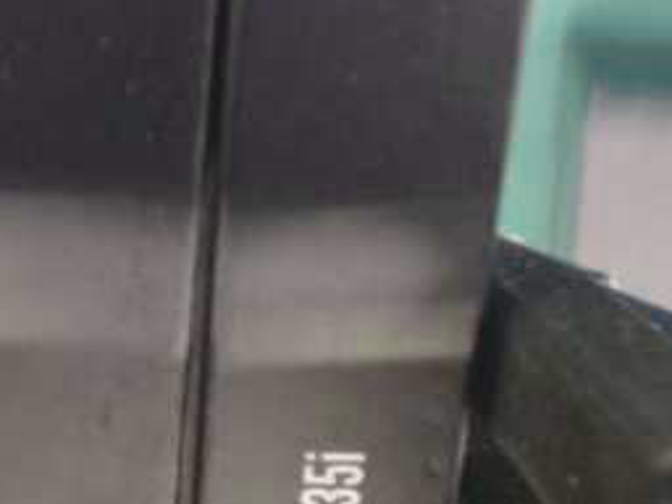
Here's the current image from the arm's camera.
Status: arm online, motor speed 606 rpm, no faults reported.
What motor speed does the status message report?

606 rpm

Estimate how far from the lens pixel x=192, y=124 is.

It's roughly 4.4 in from the lens.

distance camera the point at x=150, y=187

4.5 in, roughly.

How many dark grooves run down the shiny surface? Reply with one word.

One

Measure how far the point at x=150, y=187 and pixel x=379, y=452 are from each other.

1.1 in

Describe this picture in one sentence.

A blurry close-up shows a glossy dark surface with a groove running down it and pale lettering near the bottom, with something green and pale at the upper right.

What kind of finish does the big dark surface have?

Glossy, with pale reflections

